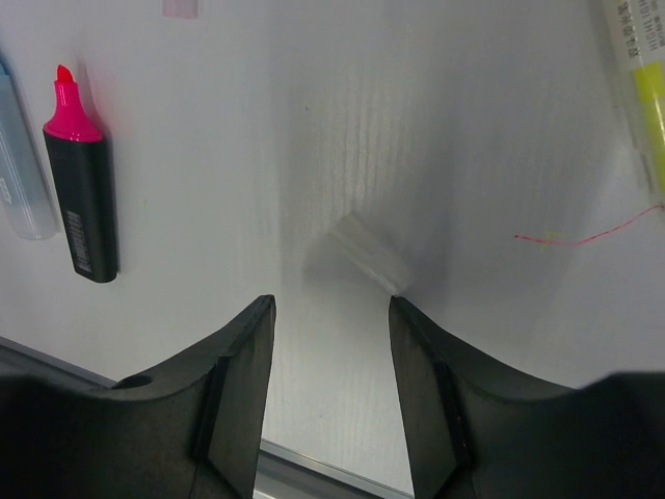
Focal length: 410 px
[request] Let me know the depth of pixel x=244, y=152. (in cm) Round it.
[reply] 15 cm
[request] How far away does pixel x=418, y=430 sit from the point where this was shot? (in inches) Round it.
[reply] 4 in
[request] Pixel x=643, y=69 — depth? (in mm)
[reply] 94 mm
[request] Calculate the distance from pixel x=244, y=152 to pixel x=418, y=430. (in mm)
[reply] 111 mm
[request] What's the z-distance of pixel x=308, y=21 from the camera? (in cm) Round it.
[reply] 12 cm
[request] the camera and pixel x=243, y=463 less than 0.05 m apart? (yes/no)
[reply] no
